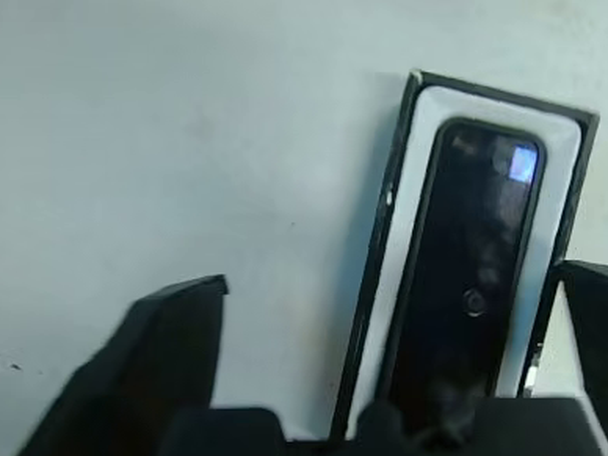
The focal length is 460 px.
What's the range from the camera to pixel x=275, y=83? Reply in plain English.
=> Pixel x=275, y=83 lies at roughly 147 millimeters from the camera.
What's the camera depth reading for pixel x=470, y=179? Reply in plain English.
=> From where the picture was taken, pixel x=470, y=179 is about 117 millimeters away.
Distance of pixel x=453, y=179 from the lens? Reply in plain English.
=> From the viewpoint of this photo, pixel x=453, y=179 is 118 millimeters away.
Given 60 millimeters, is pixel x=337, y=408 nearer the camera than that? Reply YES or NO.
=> NO
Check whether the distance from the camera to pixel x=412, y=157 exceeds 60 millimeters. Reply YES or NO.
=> YES
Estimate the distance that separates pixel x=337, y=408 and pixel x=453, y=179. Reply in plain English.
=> distance from pixel x=337, y=408 to pixel x=453, y=179 is roughly 71 millimeters
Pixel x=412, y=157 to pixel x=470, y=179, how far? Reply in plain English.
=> Measured point to point, pixel x=412, y=157 and pixel x=470, y=179 are 16 millimeters apart.
